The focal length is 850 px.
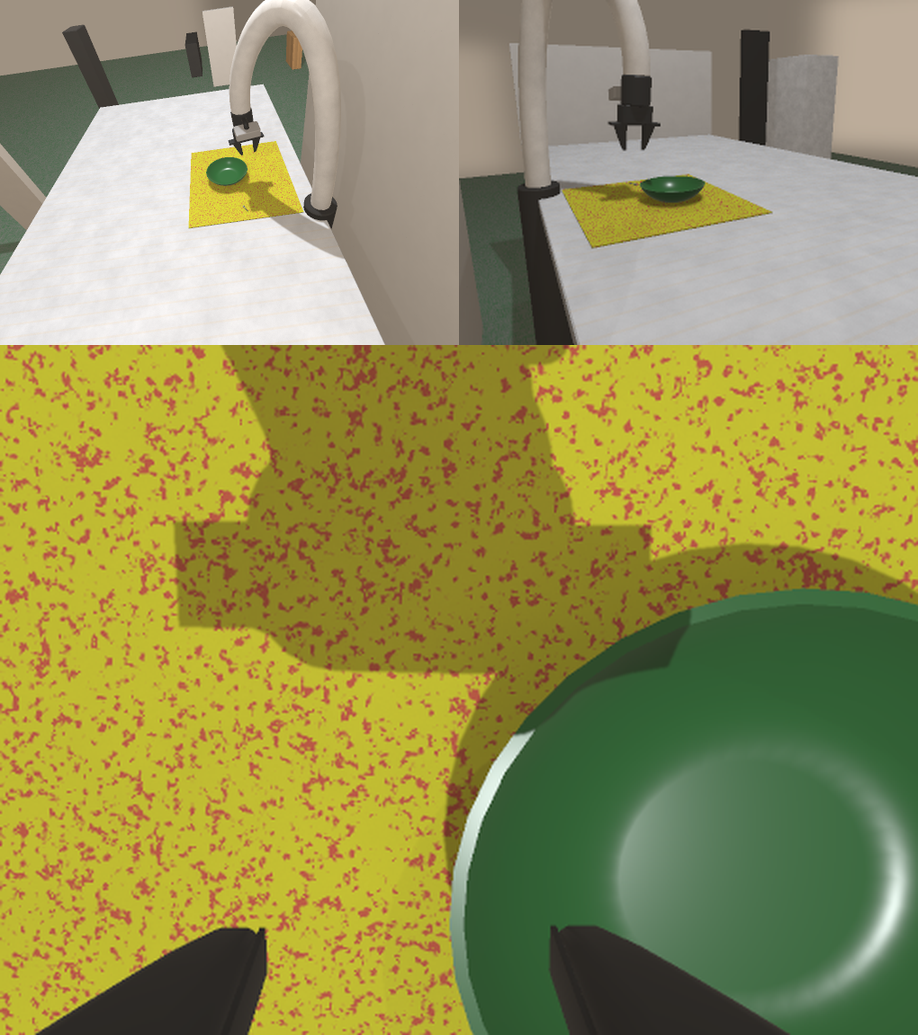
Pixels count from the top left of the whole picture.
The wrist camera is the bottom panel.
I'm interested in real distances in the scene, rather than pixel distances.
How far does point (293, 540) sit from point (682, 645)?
9.2cm

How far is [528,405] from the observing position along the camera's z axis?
19.7 cm

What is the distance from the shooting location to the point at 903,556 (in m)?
0.201

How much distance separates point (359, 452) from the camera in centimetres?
19.8

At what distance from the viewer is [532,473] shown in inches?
7.83

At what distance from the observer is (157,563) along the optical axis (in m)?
0.202

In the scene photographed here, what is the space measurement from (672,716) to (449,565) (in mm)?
63

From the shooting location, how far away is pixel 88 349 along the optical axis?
0.196 m

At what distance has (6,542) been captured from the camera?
0.662 feet

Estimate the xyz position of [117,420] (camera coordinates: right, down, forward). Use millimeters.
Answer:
(-81, -64, 198)

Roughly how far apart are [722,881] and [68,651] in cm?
16.9

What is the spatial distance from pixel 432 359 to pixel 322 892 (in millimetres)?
131

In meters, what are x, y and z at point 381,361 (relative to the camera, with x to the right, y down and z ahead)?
(-0.018, -0.075, 0.196)

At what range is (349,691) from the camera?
0.676 ft

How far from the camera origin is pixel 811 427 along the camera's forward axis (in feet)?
0.647

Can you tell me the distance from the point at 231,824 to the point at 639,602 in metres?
0.114

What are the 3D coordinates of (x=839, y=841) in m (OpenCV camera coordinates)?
(0.089, 0.036, 0.206)
